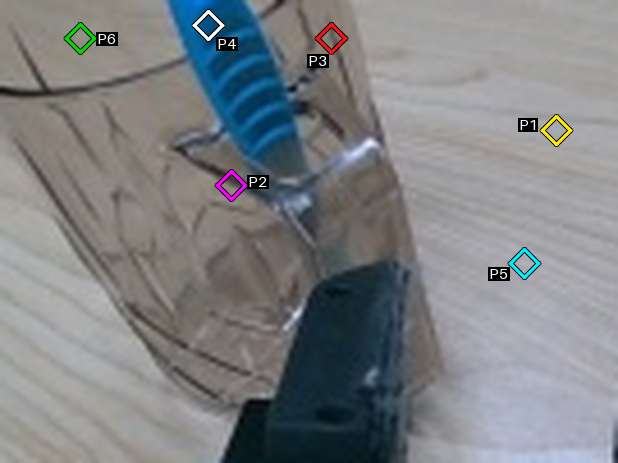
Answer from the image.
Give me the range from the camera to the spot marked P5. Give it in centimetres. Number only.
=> 25.5
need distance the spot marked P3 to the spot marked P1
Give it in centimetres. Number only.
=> 12.1
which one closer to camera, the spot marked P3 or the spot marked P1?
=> spot marked P3
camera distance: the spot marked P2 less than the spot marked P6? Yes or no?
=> Yes
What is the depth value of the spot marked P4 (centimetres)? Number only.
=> 15.9
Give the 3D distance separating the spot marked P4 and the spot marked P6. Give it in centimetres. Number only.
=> 8.9
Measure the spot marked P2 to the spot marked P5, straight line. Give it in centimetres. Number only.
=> 10.0
